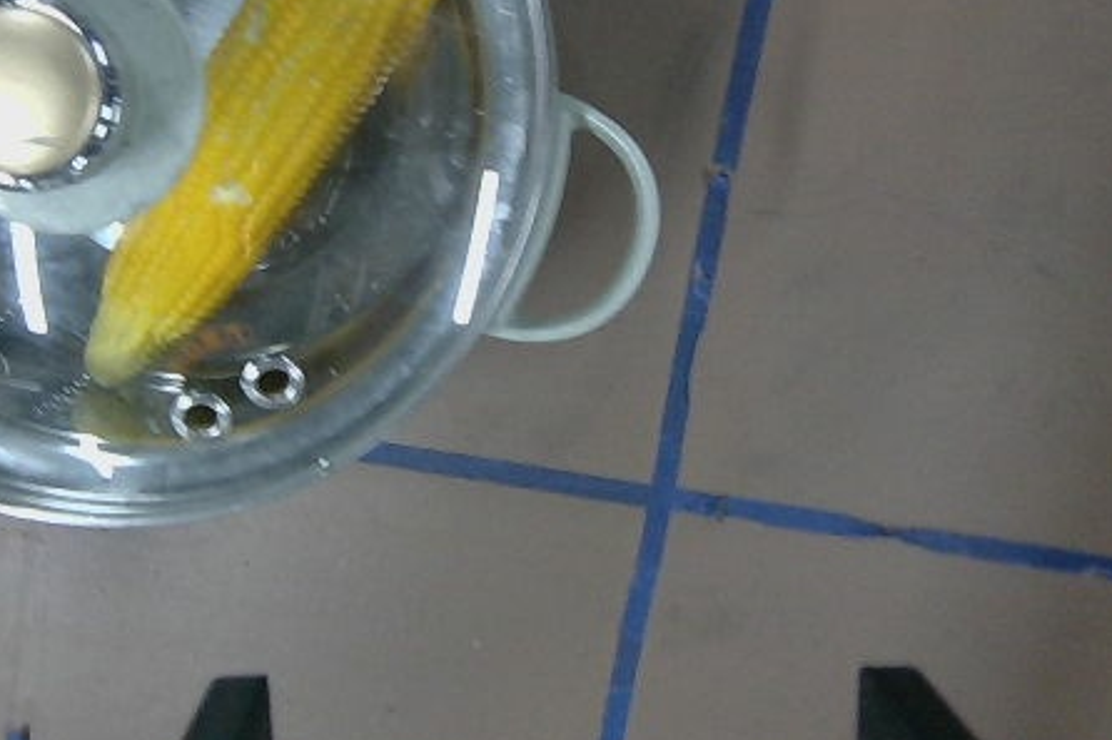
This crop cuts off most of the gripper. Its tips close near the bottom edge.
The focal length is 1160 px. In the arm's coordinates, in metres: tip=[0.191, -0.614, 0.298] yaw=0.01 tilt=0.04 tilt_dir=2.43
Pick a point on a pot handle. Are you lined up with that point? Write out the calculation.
Pot handle: pixel (582, 118)
Where the gripper would land: (527, 373)
Error right in the image ≈ 0.015 m
Error up in the image ≈ 0.092 m
Image right, in the arm's axes = (cos(yaw), sin(yaw)) = (cos(0.01), sin(0.01)) = (1.000, 0.010)
Image up, in the arm's axes = (-sin(yaw), cos(yaw)) = (-0.010, 1.000)
Move = error right × image right + error up × image up = 0.015 × (1.000, 0.010) + 0.092 × (-0.010, 1.000) = (0.014, 0.092) m
New position = tip + move = (0.191, -0.614) + (0.014, 0.092) = (0.205, -0.522) m
Length of the move = √(0.014² + 0.092²) = 0.093 m
Lined up (within 0.02 m)? 0.093 ≥ 0.02, so no
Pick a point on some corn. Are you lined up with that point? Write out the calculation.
Corn: pixel (337, 6)
Where the gripper would land: (527, 373)
Error right in the image ≈ -0.056 m
Error up in the image ≈ 0.129 m
Image right, in the arm's axes = (cos(yaw), sin(yaw)) = (cos(0.01), sin(0.01)) = (1.000, 0.010)
Image up, in the arm's axes = (-sin(yaw), cos(yaw)) = (-0.010, 1.000)
Move = error right × image right + error up × image up = -0.056 × (1.000, 0.010) + 0.129 × (-0.010, 1.000) = (-0.057, 0.128) m
New position = tip + move = (0.191, -0.614) + (-0.057, 0.128) = (0.134, -0.486) m
Length of the move = √((-0.057)² + 0.128²) = 0.140 m
Lined up (within 0.02 m)? 0.140 ≥ 0.02, so no
